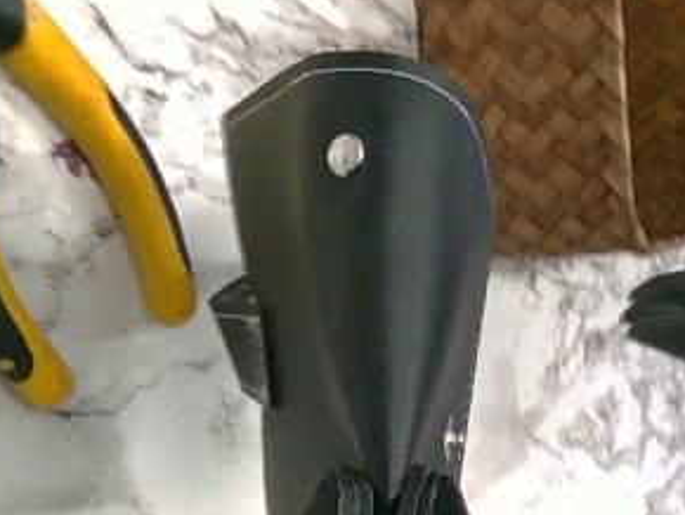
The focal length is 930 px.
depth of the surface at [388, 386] About 133 millimeters.
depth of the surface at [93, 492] About 230 millimeters.
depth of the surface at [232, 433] About 266 millimeters.
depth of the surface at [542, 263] About 413 millimeters.
